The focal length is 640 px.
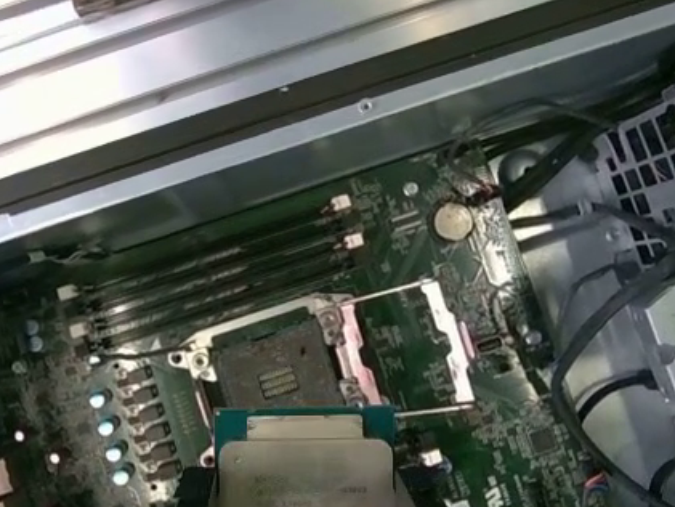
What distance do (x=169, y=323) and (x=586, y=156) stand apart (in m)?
0.247

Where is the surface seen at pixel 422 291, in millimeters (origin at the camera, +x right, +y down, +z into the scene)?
(44, 20, 342)

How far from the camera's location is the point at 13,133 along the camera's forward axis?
35.0 cm

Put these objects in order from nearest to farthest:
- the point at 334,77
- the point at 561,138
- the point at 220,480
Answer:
the point at 220,480 → the point at 334,77 → the point at 561,138

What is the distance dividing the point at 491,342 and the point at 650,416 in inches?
4.18

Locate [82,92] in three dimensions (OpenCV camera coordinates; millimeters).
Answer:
(-148, -94, 356)

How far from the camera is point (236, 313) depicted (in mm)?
331

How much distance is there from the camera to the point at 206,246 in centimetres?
33.2

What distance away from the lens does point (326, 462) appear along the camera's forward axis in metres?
0.156

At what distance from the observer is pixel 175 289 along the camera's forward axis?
1.081 feet

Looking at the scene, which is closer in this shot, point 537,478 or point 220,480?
point 220,480

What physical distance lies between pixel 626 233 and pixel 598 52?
17.7cm

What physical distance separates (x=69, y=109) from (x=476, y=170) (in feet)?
0.762

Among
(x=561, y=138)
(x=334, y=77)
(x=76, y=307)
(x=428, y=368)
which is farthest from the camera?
(x=561, y=138)

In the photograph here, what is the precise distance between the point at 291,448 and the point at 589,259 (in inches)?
10.27

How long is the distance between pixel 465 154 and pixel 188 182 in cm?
19.8

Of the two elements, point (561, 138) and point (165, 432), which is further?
point (561, 138)

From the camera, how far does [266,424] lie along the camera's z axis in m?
0.158

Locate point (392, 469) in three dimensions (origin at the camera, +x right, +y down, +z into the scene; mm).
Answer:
(13, 53, 158)

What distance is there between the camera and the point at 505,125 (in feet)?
1.160

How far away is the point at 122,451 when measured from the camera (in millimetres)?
318

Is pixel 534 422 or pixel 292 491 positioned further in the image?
pixel 534 422

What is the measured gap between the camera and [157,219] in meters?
0.301
